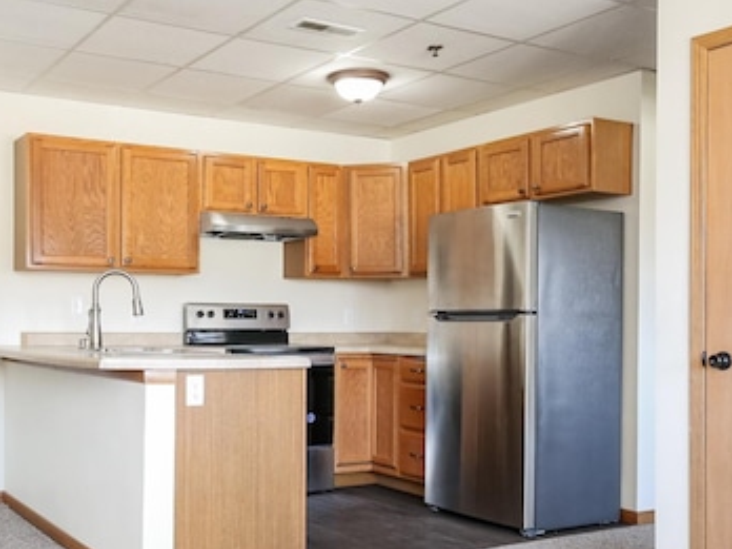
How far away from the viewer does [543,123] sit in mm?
5669

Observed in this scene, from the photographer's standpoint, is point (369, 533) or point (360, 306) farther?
point (360, 306)

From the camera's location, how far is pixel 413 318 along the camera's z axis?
6.57 m

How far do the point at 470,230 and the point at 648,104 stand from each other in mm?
1158

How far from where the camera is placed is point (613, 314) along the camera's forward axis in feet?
16.5

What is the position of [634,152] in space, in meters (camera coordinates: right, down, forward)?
(1.44, -0.65, 5.09)

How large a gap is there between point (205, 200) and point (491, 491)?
251 cm

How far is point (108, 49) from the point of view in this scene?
4.49 metres

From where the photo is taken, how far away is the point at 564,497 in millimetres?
4782

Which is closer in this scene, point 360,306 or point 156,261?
point 156,261

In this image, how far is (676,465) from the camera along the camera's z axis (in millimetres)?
3523

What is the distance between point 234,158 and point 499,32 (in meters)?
2.11

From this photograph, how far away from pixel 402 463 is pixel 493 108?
236 cm

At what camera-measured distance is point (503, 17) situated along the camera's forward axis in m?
4.20

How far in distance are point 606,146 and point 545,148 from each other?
331 mm

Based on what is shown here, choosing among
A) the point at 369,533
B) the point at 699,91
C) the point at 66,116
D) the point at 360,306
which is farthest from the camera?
the point at 360,306

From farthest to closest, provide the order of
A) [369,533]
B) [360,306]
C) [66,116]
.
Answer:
[360,306] → [66,116] → [369,533]

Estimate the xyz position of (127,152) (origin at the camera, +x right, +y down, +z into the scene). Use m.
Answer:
(-1.45, -0.74, 5.37)

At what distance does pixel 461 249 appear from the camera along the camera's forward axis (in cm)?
510

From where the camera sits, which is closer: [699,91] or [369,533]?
[699,91]

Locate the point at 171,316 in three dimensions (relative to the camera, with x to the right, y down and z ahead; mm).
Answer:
(-1284, 276, 5810)

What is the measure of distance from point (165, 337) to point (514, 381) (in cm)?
230

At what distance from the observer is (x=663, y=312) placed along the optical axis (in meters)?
3.60
